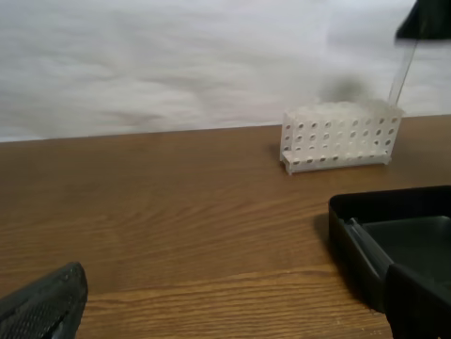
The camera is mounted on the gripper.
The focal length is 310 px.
you're the gripper. is the black tray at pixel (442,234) less than 20cm from your fingertips? Answer: nope
